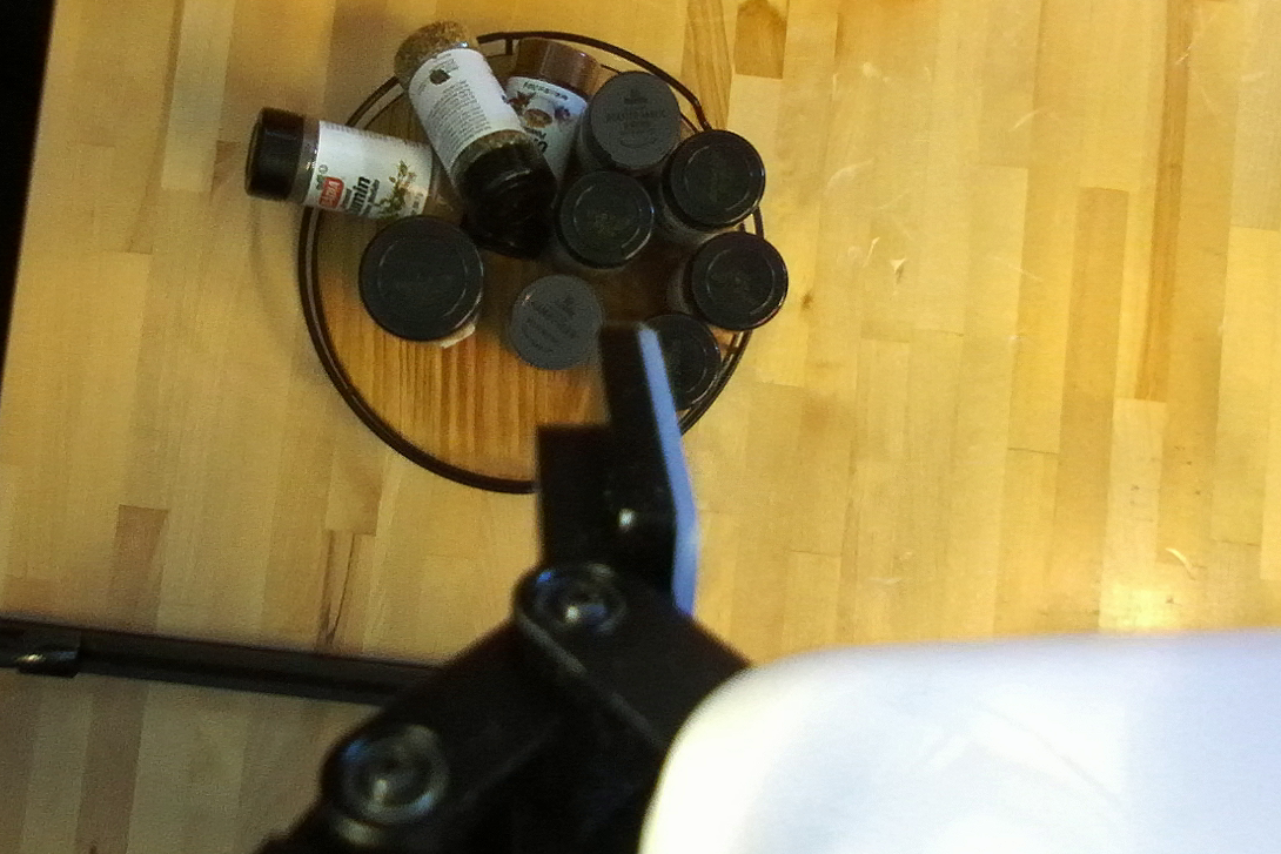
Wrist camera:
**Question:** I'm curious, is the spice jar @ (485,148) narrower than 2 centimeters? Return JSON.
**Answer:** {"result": false}

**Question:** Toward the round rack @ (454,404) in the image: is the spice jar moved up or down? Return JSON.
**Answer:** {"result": "down"}

